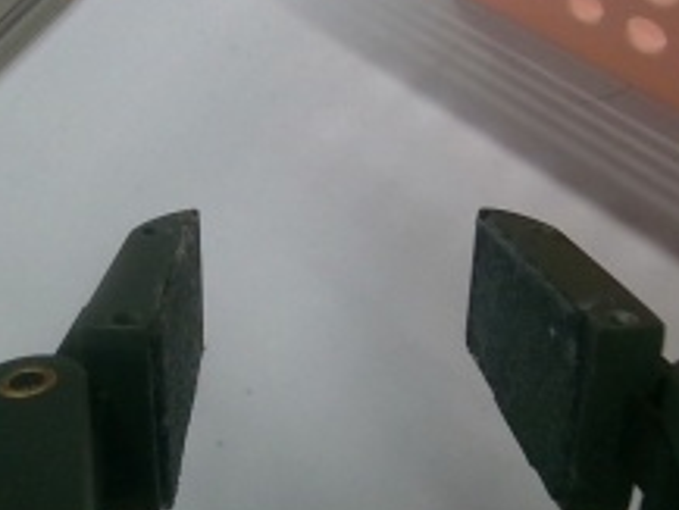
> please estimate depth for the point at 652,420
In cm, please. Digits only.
7.4
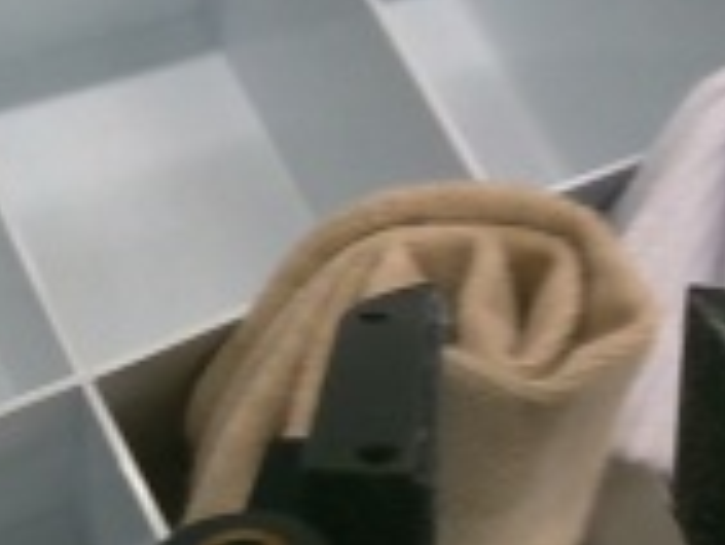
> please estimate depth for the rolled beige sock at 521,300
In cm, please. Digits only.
11.8
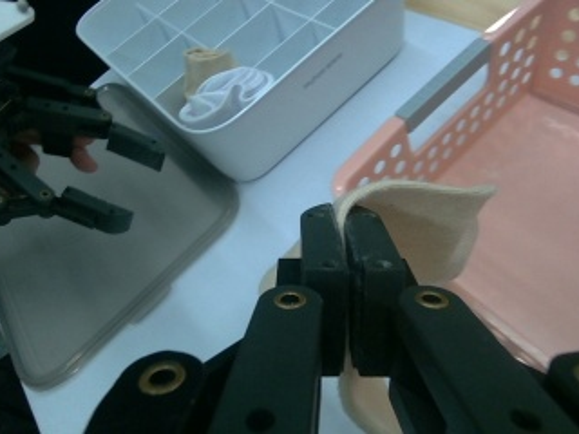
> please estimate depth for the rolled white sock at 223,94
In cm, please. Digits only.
30.0
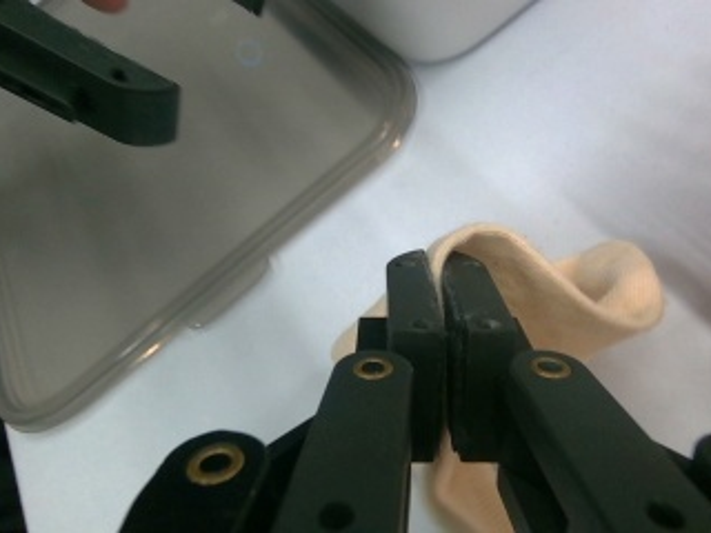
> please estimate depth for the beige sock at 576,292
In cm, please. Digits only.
10.6
